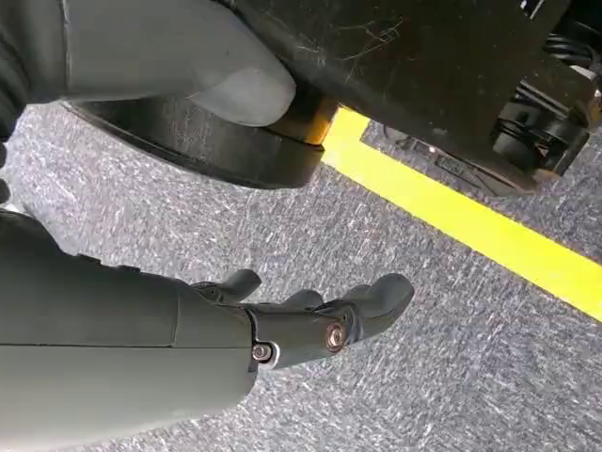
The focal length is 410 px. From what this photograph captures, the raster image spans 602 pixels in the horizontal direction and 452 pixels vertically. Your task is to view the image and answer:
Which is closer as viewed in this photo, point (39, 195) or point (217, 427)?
point (217, 427)

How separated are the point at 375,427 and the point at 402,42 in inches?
13.51

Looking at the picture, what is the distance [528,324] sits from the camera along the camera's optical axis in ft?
0.995

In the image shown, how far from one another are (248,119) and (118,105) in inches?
1.07

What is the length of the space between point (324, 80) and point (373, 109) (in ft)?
0.051

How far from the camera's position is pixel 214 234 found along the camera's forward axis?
17.81 inches

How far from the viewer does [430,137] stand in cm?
10.8

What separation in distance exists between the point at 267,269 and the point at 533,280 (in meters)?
0.238

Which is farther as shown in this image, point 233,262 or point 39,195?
point 39,195

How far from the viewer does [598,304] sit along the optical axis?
0.929 feet

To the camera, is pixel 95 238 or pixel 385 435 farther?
pixel 95 238

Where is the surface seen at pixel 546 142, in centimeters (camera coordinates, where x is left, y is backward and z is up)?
(-8.4, -13.8, 2.8)

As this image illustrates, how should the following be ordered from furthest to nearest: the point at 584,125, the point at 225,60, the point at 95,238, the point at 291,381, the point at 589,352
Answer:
the point at 95,238 > the point at 291,381 > the point at 589,352 > the point at 584,125 > the point at 225,60

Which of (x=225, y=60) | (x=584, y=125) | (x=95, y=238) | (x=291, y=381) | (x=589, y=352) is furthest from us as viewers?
(x=95, y=238)

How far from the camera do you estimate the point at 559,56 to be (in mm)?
121

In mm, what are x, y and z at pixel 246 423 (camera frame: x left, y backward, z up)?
(56, -418, -204)

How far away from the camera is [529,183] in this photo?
0.445 feet

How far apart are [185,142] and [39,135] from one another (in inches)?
26.85

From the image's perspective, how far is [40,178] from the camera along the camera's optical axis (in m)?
0.629

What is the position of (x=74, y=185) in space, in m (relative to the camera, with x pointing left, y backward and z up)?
(0.328, -0.585, 0.058)

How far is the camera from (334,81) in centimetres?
8.9

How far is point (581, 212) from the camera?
293 mm

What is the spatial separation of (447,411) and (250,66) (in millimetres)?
331
